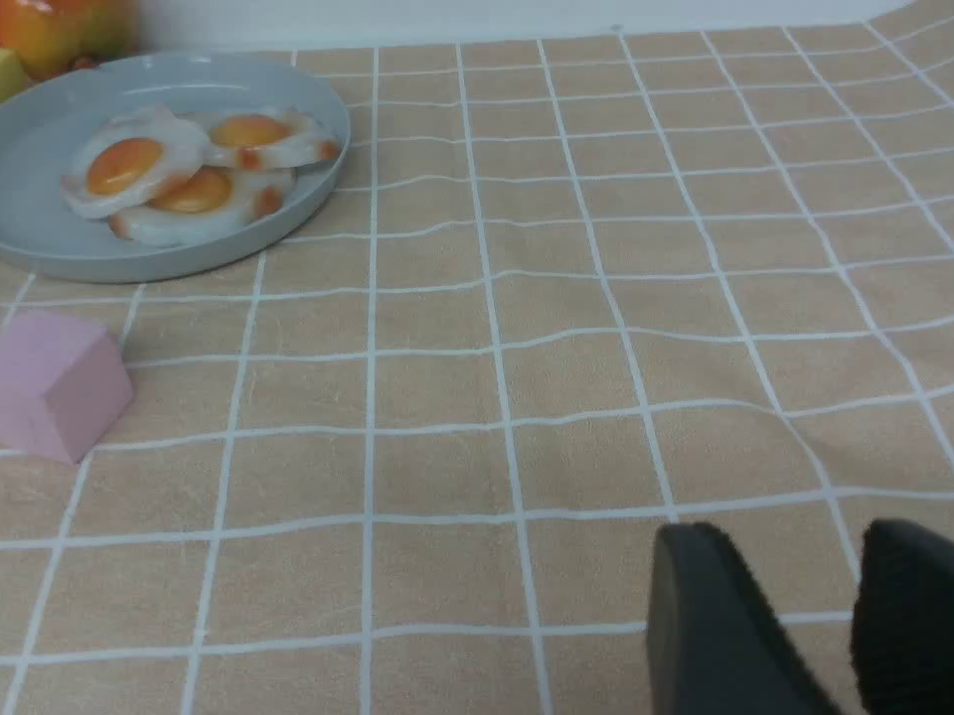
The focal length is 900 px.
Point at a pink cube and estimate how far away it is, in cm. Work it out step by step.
Location: (45, 375)
Endpoints: (0, 333), (101, 434)
Size in the image = sqrt((101 - 0)^2 + (434 - 333)^2) = 143 px
True size: about 4.7 cm
Distance = focal length * true size / size in the image = 900 * 4.7 / 143 = 29.6 cm
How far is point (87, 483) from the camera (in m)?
0.299
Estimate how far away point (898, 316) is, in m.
0.338
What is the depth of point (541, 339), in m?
0.339
